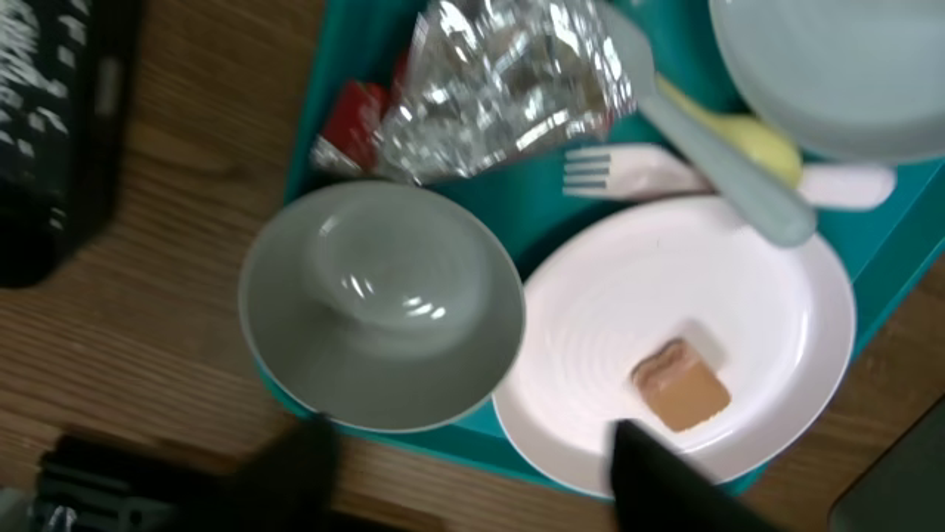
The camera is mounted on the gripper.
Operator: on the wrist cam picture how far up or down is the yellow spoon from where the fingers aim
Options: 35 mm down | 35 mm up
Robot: 35 mm up
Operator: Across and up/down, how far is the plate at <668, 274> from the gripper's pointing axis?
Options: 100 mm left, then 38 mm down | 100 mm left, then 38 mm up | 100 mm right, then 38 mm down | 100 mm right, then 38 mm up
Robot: 100 mm right, then 38 mm down
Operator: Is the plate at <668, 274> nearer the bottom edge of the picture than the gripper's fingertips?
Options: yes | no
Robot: no
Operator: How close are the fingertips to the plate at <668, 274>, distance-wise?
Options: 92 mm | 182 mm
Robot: 182 mm
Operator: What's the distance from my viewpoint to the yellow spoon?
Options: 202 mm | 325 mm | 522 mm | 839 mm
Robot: 202 mm
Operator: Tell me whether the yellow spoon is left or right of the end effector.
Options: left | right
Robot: right
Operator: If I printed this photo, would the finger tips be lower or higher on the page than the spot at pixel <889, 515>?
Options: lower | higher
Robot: higher
